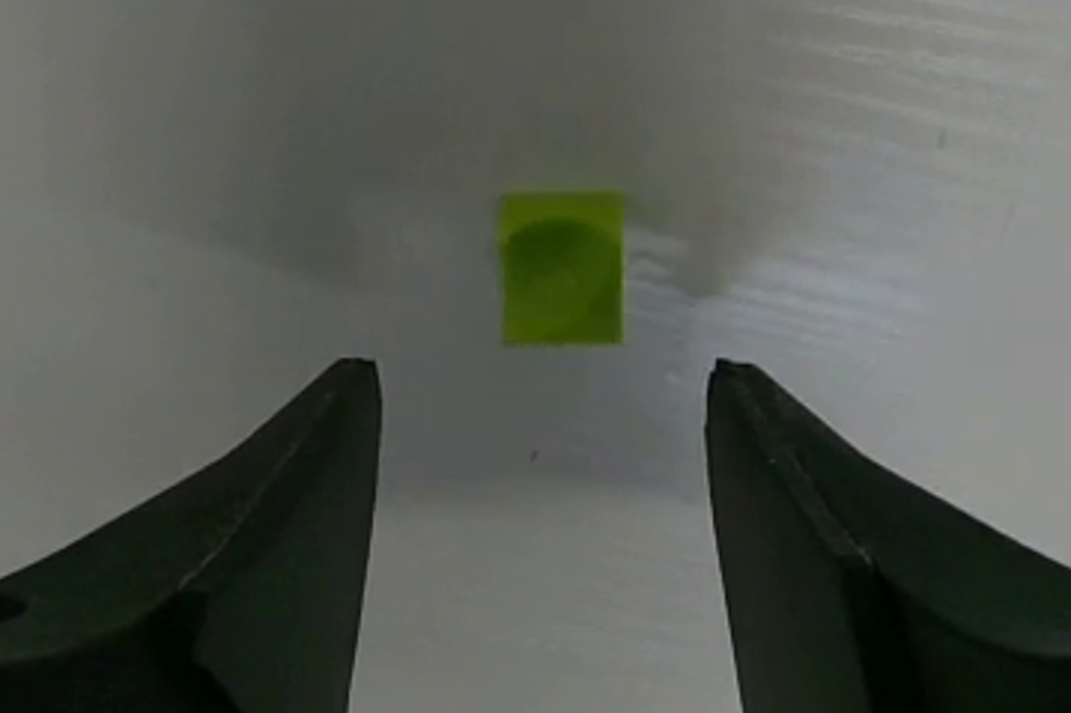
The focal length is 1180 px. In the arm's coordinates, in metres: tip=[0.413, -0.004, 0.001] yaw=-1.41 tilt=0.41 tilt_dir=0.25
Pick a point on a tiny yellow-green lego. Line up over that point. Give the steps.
Tiny yellow-green lego: at (562, 243)
Where the gripper would land: (543, 337)
Gap right in the image ≈ 0.003 m
Gap up in the image ≈ 0.014 m
Image right, in the arm's axes = (cos(yaw), sin(yaw)) = (cos(-1.41), sin(-1.41)) = (0.160, -0.987)
Image up, in the arm's axes = (-sin(yaw), cos(yaw)) = (0.987, 0.160)
Move = gap right × image right + gap up × image up = 0.003 × (0.160, -0.987) + 0.014 × (0.987, 0.160) = (0.014, -0.001) m
Goal = tip + move = (0.413, -0.004) + (0.014, -0.001) = (0.427, -0.005) m
Length of the move = √(0.014² + (-0.001)²) = 0.014 m
Lined up before the move (within 0.02 m)? 0.014 < 0.02, so yes
